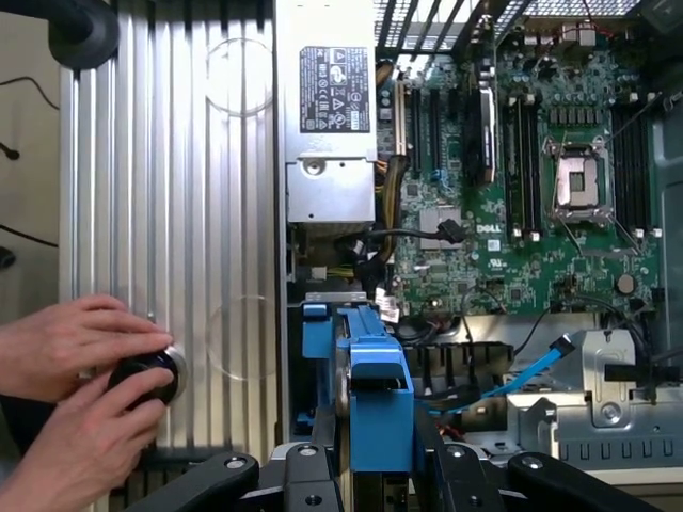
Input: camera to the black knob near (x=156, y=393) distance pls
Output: roughly 41.3cm
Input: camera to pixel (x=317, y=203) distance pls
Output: roughly 30.0cm
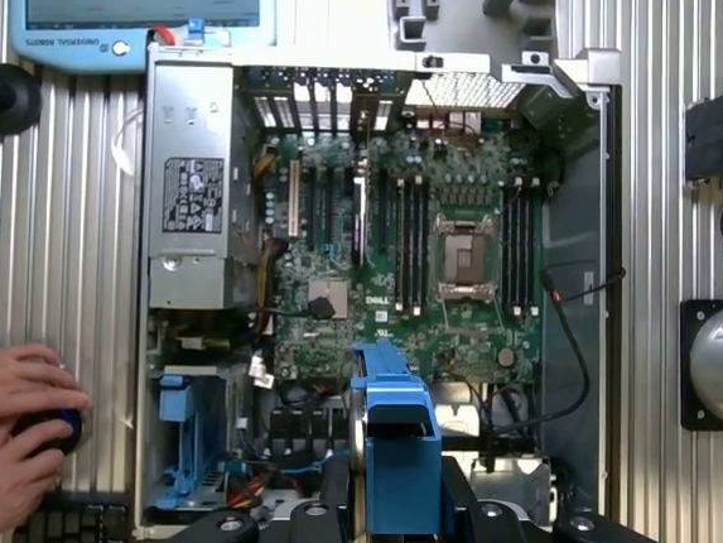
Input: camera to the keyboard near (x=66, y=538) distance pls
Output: roughly 53.1cm
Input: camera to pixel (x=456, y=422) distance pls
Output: roughly 48.9cm
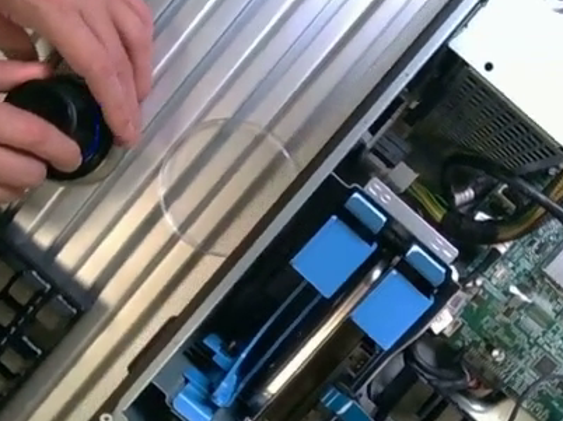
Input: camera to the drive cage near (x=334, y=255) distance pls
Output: roughly 21.3cm
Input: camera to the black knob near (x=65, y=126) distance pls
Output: roughly 33.9cm
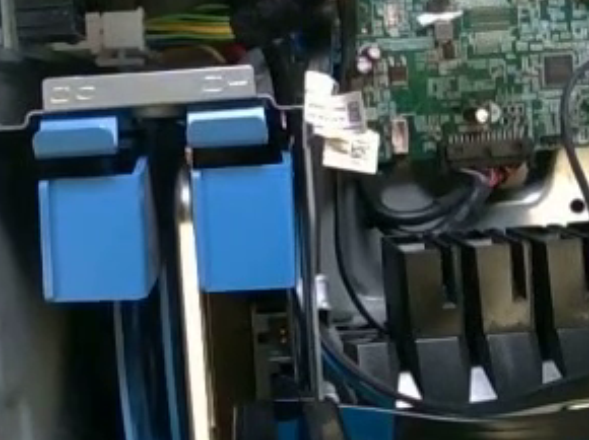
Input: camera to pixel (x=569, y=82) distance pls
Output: roughly 30.7cm
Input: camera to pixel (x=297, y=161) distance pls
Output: roughly 17.0cm
